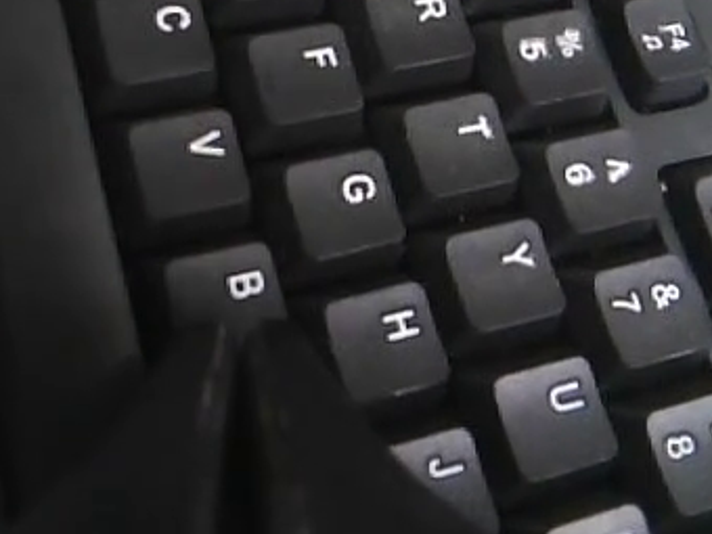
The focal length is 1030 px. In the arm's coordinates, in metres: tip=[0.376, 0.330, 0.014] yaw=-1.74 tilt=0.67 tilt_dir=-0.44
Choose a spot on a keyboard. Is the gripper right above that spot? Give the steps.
Keyboard: at (176, 15)
Where the gripper would land: (228, 450)
Error right in the picture: about -0.007 m
Error up in the picture: about 0.058 m
Picture right, in the arm's axes = (cos(yaw), sin(yaw)) = (cos(-1.74), sin(-1.74)) = (-0.168, -0.986)
Picture up, in the arm's axes = (-sin(yaw), cos(yaw)) = (0.986, -0.168)
Move = error right * picture right + error up * picture up = -0.007 * (-0.168, -0.986) + 0.058 * (0.986, -0.168) = (0.058, -0.003) m
Target = tip + move = (0.376, 0.330) + (0.058, -0.003) = (0.434, 0.327) m
Distance to move = sqrt(0.058^2 + (-0.003)^2) = 0.058 m
Lined up (within 0.02 m)? 0.058 >= 0.02, so no
